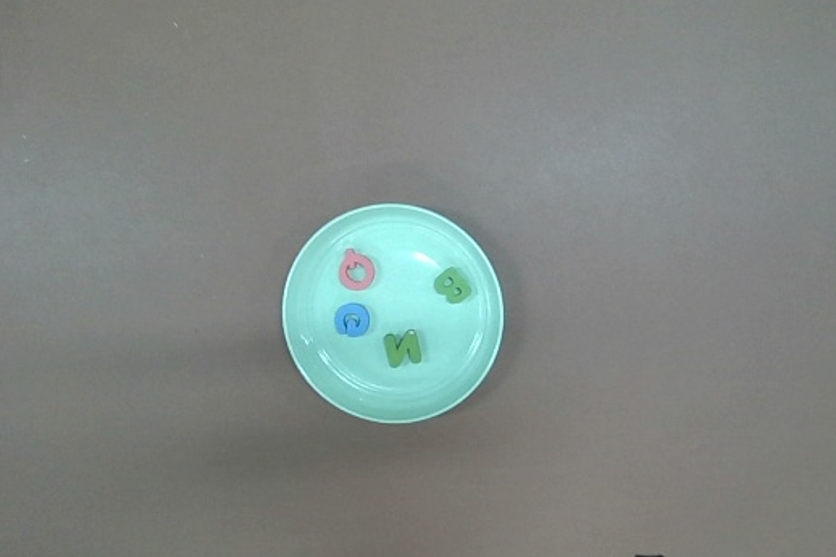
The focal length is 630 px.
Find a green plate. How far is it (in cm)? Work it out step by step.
Location: (392, 294)
Opposite edges: (283, 313), (502, 313)
Size in the image = 502 - 283 = 219 px
Actual size ≈ 19.7 cm
Distance = focal length · actual size / size in the image = 630 · 19.7 / 219 = 56.7 cm
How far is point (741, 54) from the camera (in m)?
0.55
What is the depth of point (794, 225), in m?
0.57
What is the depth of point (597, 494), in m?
0.61
